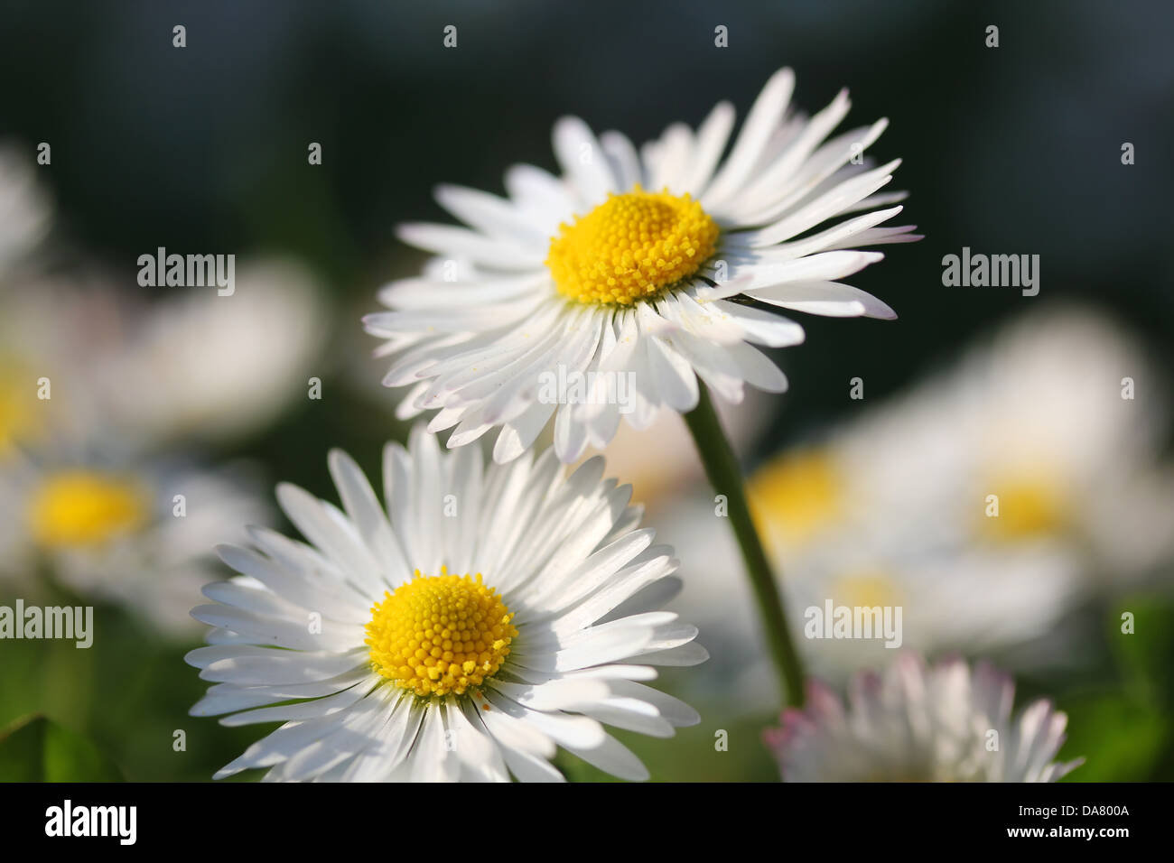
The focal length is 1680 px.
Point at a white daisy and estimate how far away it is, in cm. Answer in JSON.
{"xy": [633, 276], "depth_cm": 7.6}
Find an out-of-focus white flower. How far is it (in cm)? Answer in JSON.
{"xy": [920, 729], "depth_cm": 7.2}
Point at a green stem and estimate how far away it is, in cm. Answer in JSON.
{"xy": [748, 542], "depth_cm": 7.3}
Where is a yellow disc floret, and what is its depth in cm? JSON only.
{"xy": [630, 246], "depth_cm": 7.6}
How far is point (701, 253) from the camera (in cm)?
7.7
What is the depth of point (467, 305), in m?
0.079
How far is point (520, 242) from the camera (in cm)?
8.4
